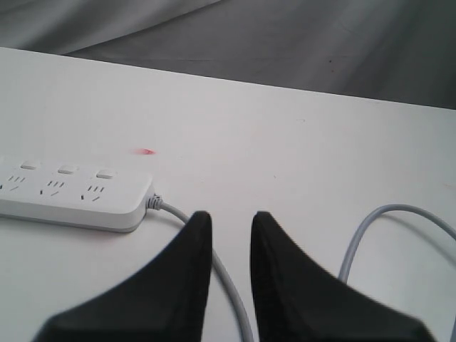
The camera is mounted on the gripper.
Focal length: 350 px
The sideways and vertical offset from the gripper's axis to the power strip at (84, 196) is 141 millimetres left and 86 millimetres down.
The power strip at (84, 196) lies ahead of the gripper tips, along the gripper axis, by 216 millimetres.
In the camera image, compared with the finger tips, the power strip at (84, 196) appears higher.
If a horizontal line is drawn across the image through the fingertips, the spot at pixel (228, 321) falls below it.
